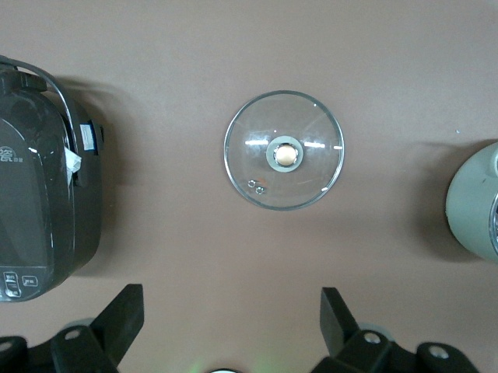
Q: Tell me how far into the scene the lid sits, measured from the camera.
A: ~56.0 cm
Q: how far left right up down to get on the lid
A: right: 7.1 cm and up: 10.0 cm
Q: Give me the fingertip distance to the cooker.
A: ~40.2 cm
